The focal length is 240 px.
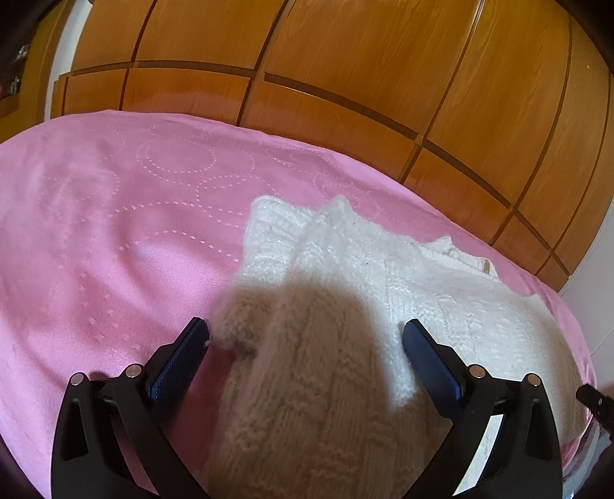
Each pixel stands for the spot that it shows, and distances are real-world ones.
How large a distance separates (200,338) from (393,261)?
0.480 ft

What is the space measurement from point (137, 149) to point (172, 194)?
0.139 m

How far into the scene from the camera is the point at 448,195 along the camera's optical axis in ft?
1.709

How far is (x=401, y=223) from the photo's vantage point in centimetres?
31.0

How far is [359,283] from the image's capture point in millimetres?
141

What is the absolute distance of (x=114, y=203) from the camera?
159mm

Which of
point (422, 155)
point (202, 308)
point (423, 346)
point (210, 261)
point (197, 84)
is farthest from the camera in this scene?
point (422, 155)

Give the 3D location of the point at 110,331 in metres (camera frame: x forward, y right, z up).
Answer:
(0.088, -0.105, -0.039)

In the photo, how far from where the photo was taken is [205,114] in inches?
15.55

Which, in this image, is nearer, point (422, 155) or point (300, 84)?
point (300, 84)

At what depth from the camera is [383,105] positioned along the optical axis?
1.320ft

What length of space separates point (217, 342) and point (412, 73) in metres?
0.555

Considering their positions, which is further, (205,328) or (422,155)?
(422,155)

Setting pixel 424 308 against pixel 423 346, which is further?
pixel 424 308

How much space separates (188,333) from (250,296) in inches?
1.53

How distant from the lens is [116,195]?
0.548 feet

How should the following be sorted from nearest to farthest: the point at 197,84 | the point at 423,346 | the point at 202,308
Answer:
the point at 423,346 < the point at 202,308 < the point at 197,84

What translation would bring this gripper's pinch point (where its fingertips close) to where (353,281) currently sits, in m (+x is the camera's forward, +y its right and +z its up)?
(0.009, 0.027, 0.021)

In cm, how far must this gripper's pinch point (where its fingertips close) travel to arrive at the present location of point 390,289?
5.9

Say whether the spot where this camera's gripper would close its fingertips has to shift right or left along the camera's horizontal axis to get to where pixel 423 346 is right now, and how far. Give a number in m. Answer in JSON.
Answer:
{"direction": "right", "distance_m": 0.052}

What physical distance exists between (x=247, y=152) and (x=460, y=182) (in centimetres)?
51.2

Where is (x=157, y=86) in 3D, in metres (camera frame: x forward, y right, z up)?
(0.329, -0.326, 0.370)

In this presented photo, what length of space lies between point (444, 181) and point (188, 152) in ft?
1.814

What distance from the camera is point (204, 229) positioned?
0.599 ft

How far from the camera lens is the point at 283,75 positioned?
1.177 feet

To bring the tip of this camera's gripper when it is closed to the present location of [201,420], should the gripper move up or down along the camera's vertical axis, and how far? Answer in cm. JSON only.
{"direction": "down", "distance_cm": 3.5}

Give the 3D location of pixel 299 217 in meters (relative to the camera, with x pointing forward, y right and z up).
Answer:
(0.182, -0.007, 0.032)
